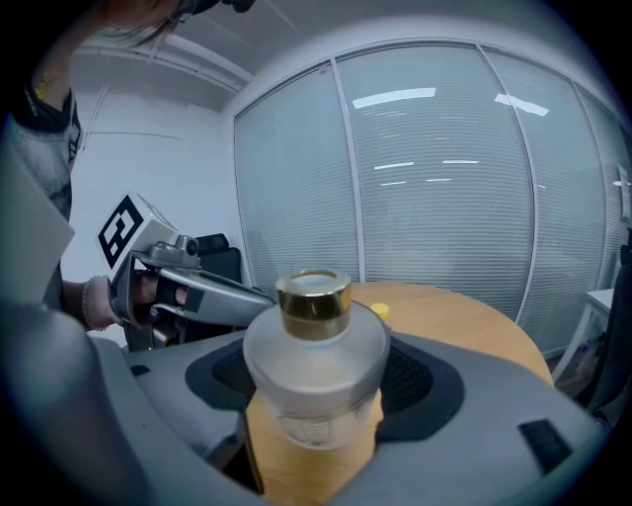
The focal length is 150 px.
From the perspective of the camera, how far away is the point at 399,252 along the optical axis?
791 mm

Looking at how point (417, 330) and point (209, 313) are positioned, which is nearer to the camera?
point (209, 313)

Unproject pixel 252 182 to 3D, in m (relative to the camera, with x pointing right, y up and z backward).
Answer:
(-0.567, 0.626, -1.154)

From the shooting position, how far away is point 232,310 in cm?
10.6

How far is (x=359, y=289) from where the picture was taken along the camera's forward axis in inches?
31.15

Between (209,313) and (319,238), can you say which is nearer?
(209,313)

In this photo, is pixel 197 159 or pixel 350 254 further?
pixel 197 159

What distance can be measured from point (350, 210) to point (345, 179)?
19.1cm

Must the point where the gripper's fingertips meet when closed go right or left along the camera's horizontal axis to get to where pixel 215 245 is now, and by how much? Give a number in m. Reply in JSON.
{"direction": "left", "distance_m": 0.930}

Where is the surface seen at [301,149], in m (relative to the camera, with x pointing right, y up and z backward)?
(-0.113, 0.729, -0.906)

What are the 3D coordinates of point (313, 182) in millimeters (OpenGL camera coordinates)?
(-29, 479, -928)

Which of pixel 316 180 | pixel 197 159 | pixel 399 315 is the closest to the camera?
pixel 399 315

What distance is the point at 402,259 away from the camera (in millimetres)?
789

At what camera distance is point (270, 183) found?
1.08 meters

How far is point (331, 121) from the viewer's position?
2.537ft

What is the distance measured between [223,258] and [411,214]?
148.6 cm

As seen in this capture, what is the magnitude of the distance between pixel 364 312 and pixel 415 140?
974 mm

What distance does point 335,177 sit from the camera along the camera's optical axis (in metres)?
0.86

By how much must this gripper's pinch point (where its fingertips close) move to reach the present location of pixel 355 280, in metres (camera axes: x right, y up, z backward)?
(0.256, -0.114, -0.846)

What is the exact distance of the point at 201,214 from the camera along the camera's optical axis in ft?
3.86

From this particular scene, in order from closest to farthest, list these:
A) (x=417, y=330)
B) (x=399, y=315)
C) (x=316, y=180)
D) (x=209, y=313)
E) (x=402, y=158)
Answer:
(x=209, y=313) → (x=417, y=330) → (x=399, y=315) → (x=402, y=158) → (x=316, y=180)

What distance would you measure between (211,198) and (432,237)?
1817mm

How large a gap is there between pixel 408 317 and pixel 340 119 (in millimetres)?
1144

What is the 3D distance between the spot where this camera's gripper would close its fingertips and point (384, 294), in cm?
69.2

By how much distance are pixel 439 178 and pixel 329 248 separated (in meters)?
0.77

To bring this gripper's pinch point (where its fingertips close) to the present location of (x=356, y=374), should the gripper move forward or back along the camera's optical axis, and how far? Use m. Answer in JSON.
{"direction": "back", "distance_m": 0.058}

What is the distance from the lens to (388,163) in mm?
705
